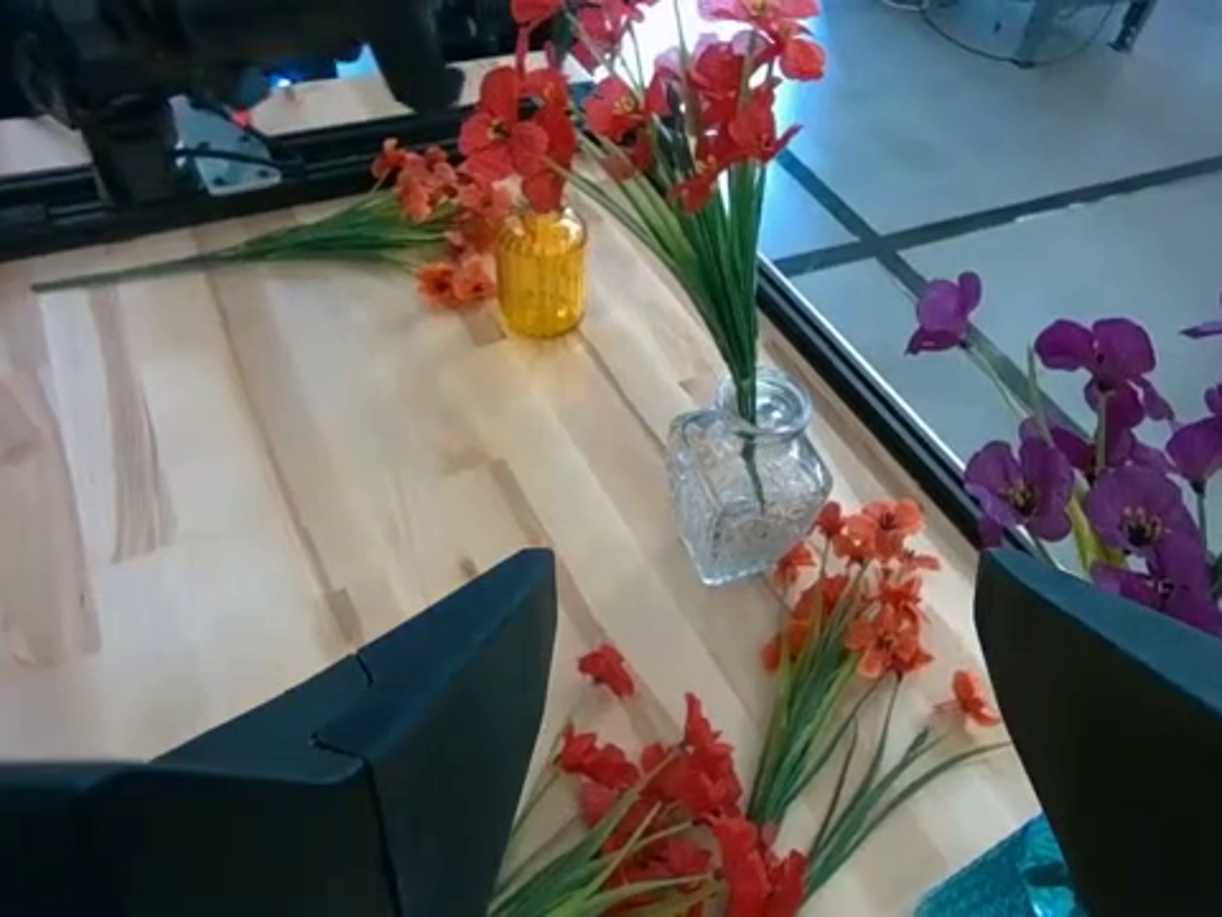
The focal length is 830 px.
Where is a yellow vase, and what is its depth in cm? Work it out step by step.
Pixel: (540, 240)
Edges: (497, 273), (584, 273)
Size in pixels = 584 - 497 = 87 px
Physical size ~ 5.9 cm
Distance = focal length * physical size / size in pixels = 830 * 5.9 / 87 = 56.3 cm
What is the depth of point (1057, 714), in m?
0.087
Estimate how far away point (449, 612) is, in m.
0.084
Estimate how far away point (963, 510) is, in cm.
51.7
